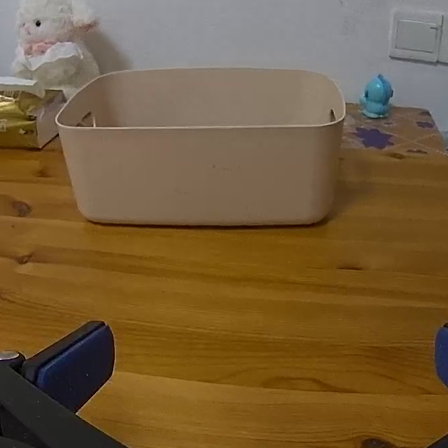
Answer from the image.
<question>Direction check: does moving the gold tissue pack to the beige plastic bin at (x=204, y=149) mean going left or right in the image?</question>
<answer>Right.</answer>
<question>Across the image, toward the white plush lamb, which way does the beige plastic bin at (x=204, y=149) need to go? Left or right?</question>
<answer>Left.</answer>
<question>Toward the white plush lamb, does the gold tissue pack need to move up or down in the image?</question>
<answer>Up.</answer>
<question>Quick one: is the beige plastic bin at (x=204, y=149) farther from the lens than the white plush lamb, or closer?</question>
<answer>Closer.</answer>
